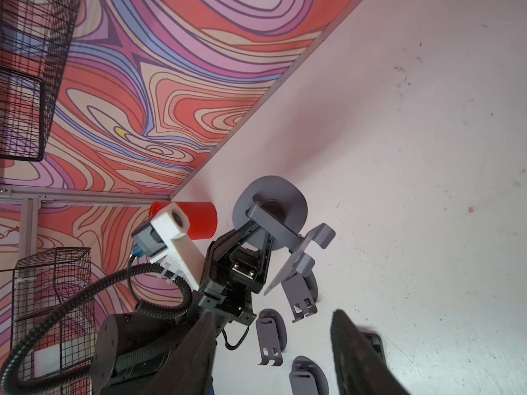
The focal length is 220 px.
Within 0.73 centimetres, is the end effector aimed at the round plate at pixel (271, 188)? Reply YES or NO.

NO

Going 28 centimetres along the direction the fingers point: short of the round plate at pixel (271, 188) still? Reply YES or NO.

NO

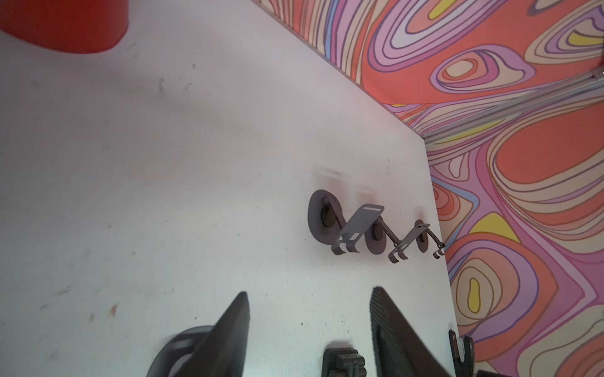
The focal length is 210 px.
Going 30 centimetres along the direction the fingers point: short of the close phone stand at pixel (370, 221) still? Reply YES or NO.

NO

